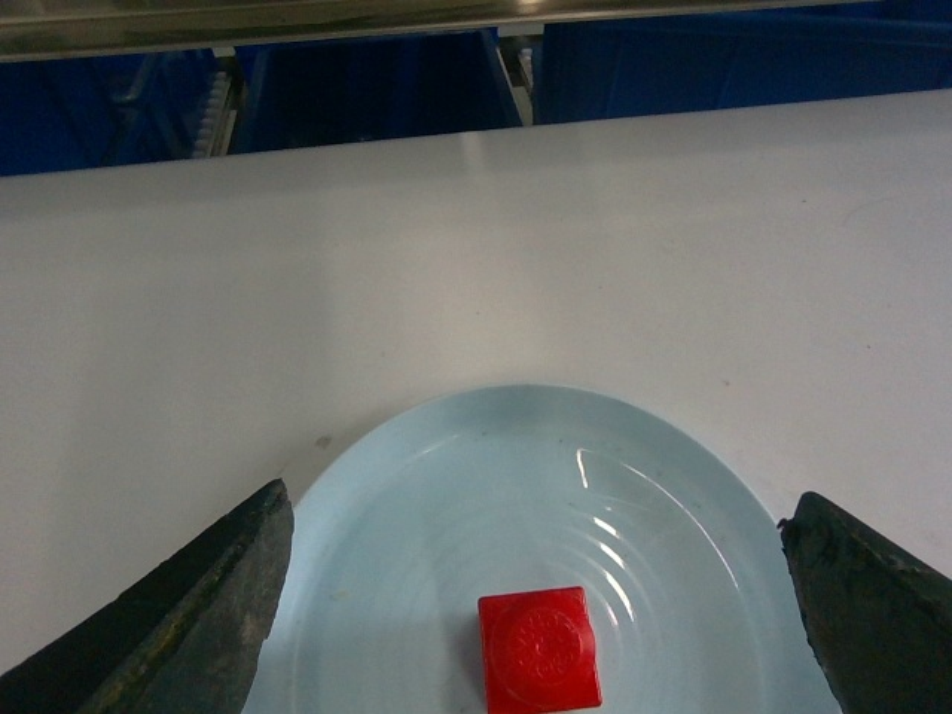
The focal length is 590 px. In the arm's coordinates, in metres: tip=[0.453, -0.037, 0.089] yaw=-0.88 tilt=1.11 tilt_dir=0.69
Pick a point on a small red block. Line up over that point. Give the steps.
Small red block: pixel (542, 650)
Spot straight below the gripper: (517, 593)
Offset right in the picture ≈ 0.007 m
Offset up in the picture ≈ -0.014 m
Picture right, in the arm's axes = (cos(yaw), sin(yaw)) = (cos(-0.88), sin(-0.88)) = (0.637, -0.771)
Picture up, in the arm's axes = (-sin(yaw), cos(yaw)) = (0.771, 0.637)
Move = offset right * picture right + offset up * picture up = 0.007 * (0.637, -0.771) + (-0.014) * (0.771, 0.637) = (-0.006, -0.014) m
Goal = tip + move = (0.453, -0.037) + (-0.006, -0.014) = (0.447, -0.051) m
Distance to move = sqrt((-0.006)^2 + (-0.014)^2) = 0.015 m
Lined up to begin with (within 0.02 m)? 0.015 < 0.02, so yes
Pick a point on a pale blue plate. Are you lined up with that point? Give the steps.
Pale blue plate: pixel (448, 597)
Spot straight below the gripper: (517, 593)
Offset right in the picture ≈ -0.021 m
Offset up in the picture ≈ 0.009 m
Picture right, in the arm's axes = (cos(yaw), sin(yaw)) = (cos(-0.88), sin(-0.88)) = (0.637, -0.771)
Picture up, in the arm's axes = (-sin(yaw), cos(yaw)) = (0.771, 0.637)
Move = offset right * picture right + offset up * picture up = -0.021 * (0.637, -0.771) + 0.009 * (0.771, 0.637) = (-0.006, 0.022) m
Goal = tip + move = (0.453, -0.037) + (-0.006, 0.022) = (0.447, -0.015) m
Distance to move = sqrt((-0.006)^2 + 0.022^2) = 0.023 m
Lined up (within 0.02 m)? 0.023 >= 0.02, so no
